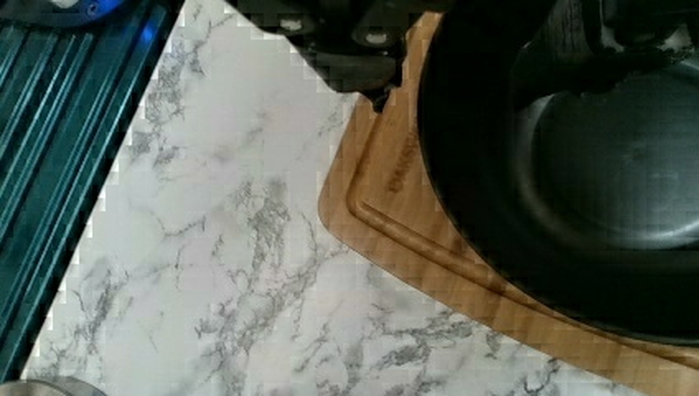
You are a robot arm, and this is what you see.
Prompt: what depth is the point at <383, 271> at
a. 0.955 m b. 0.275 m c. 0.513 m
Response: b.

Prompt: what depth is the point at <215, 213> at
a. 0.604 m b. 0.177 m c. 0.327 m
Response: c.

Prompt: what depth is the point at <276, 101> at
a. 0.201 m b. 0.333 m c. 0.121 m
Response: b.

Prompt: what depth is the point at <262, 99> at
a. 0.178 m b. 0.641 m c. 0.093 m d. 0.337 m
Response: d.

